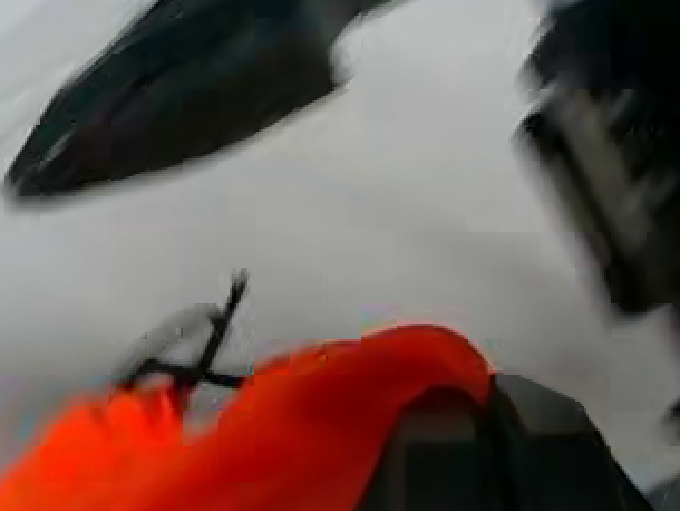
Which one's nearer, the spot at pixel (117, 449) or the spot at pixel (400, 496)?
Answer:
spot at pixel (400, 496)
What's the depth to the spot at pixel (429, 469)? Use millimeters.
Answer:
71
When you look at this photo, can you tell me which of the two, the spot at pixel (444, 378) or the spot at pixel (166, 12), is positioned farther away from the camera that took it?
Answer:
spot at pixel (166, 12)
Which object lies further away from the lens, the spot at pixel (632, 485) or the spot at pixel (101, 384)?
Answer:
spot at pixel (101, 384)
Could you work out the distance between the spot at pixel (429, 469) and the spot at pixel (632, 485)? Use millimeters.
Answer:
17
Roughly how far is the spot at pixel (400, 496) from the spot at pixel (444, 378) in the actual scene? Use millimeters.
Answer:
33
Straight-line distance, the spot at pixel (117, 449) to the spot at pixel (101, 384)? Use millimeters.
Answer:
27
